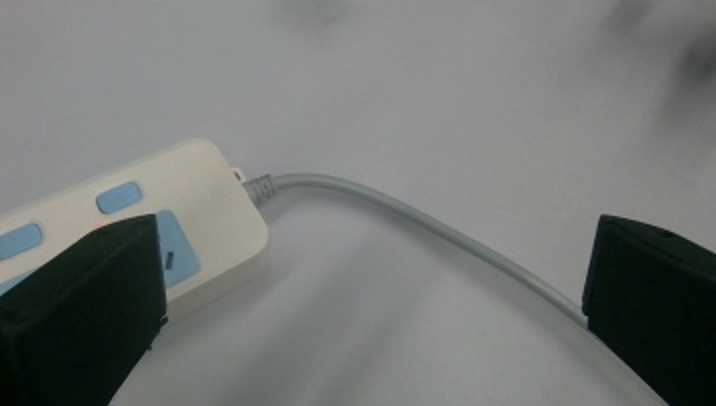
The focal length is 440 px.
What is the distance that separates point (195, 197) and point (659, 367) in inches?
6.86

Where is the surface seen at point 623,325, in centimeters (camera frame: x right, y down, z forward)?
(4.8, 2.2, 8.2)

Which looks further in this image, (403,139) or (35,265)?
(403,139)

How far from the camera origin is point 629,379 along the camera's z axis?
0.217 meters

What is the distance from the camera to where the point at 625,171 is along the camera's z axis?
28.6cm

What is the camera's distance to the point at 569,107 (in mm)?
307

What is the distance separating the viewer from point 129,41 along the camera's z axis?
27.1 centimetres

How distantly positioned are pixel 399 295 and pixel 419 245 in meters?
0.031

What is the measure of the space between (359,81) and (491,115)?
9.0 centimetres

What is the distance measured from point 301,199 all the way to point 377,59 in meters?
0.125

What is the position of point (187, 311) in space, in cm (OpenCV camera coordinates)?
(-7.6, 4.8, 18.8)

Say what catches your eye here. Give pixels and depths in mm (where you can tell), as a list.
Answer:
- cable [431,225]
- power strip [69,223]: 177 mm

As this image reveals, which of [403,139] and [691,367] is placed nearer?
[691,367]

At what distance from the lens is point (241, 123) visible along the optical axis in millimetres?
255

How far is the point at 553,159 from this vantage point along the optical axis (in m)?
0.281

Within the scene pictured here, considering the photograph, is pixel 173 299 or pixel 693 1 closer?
pixel 173 299

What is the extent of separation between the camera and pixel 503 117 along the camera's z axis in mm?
292

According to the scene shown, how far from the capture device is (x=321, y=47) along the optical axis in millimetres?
297
